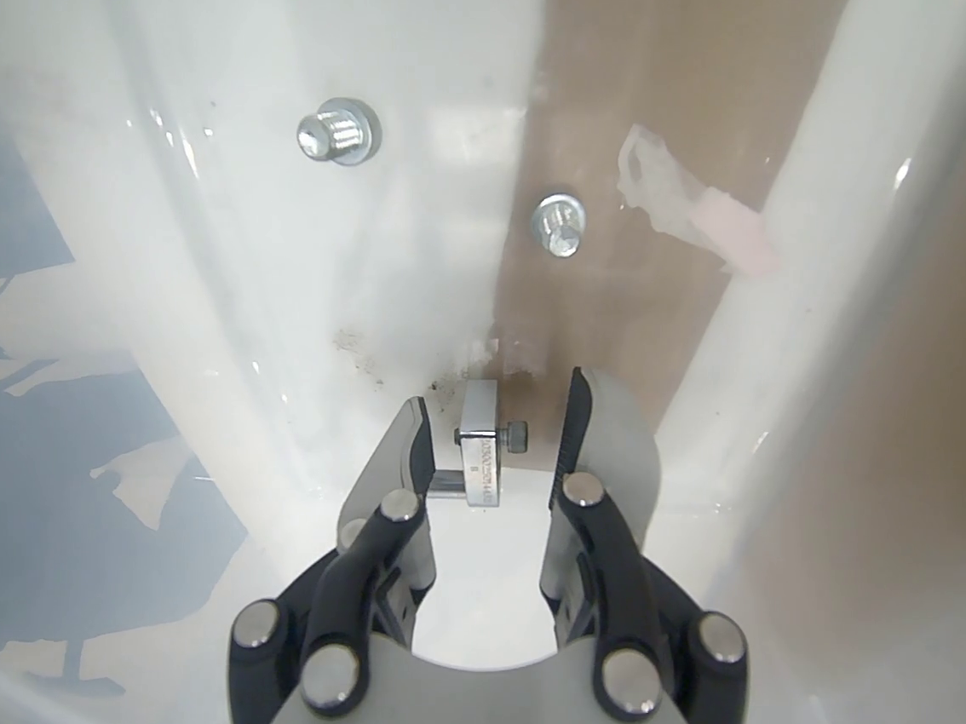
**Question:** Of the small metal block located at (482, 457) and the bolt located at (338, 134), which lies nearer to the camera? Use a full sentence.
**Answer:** When the small metal block located at (482, 457) and the bolt located at (338, 134) are compared by distance to the camera, the closer is the bolt.

